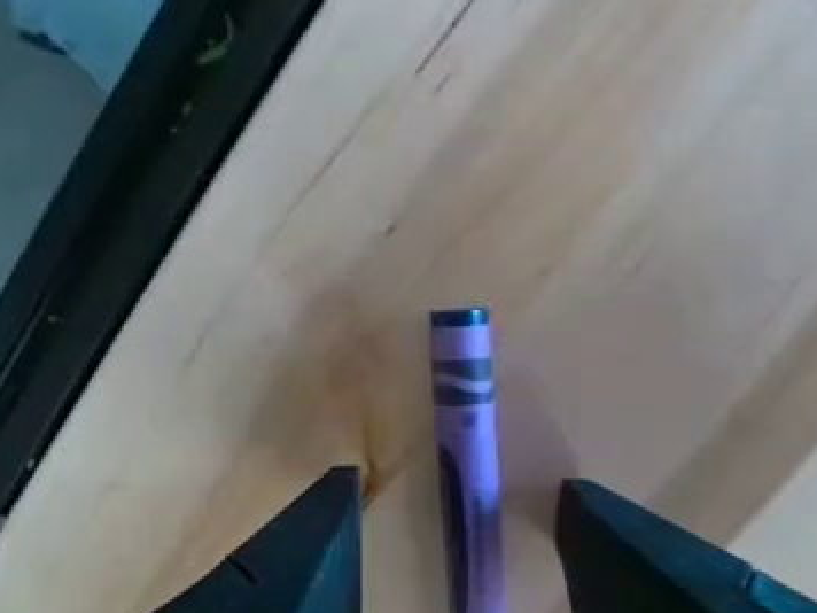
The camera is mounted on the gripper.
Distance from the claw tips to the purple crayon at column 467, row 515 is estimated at 0.4 cm.
